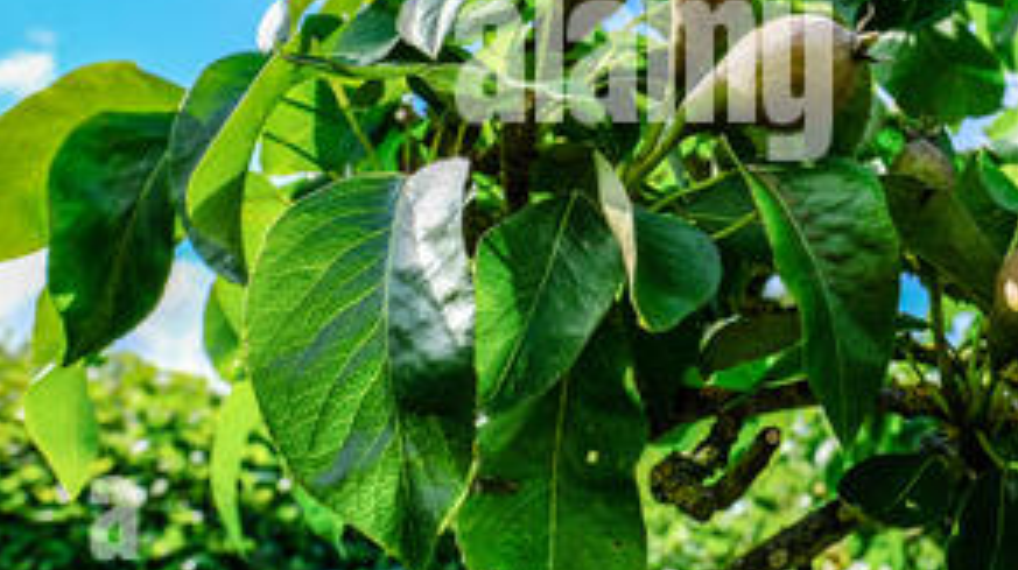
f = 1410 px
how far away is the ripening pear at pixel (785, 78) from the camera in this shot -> about 26.3 cm
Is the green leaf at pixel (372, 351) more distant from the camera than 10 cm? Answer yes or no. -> yes
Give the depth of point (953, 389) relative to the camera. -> about 30.9 cm
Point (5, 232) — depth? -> about 30.5 cm
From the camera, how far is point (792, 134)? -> about 27.3 cm
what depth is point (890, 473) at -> about 30.5 cm
